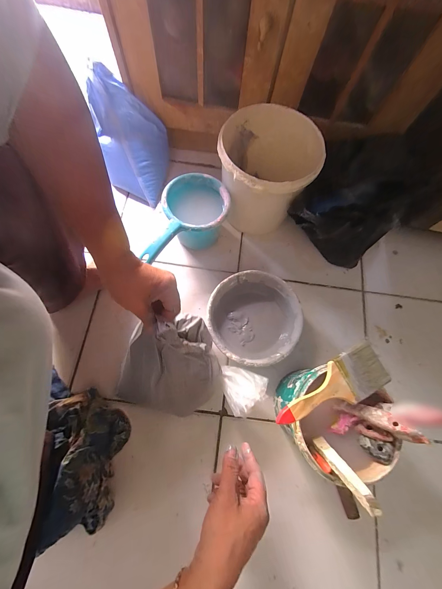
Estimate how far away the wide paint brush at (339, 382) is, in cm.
34.6
